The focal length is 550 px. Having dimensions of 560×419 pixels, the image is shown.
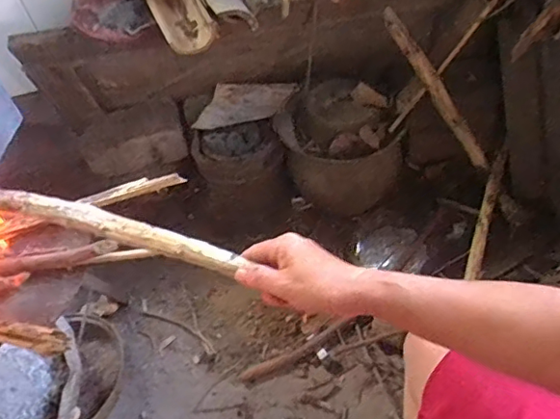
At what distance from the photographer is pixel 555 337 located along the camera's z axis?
0.41 m

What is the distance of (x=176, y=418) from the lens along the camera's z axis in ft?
3.48

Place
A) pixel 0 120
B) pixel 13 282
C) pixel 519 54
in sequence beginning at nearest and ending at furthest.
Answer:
pixel 13 282 → pixel 0 120 → pixel 519 54

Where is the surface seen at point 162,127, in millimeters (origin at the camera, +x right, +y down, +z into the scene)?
(-268, -189, 1271)

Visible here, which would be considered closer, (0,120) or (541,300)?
(541,300)

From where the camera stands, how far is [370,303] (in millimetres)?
470

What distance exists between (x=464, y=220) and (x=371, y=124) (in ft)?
1.07

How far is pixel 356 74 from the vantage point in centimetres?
115.7

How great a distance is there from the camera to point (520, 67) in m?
1.04

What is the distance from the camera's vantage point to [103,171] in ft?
4.31

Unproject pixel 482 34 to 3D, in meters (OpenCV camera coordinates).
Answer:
(0.398, -0.346, 1.051)

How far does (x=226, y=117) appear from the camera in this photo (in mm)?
1234

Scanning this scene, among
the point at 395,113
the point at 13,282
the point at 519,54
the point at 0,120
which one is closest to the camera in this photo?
the point at 13,282

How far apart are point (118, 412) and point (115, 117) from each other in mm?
650

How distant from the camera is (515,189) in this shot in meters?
1.26

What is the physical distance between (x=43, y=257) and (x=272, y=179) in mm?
636

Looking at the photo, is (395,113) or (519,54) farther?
(395,113)

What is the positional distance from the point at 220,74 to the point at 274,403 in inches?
28.47

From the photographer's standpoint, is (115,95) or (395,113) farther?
(115,95)

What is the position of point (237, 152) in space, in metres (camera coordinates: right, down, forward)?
(-0.090, -0.123, 1.185)

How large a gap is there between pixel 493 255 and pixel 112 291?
0.87 metres

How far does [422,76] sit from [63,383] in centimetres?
84.6

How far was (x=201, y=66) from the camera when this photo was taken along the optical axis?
1271mm
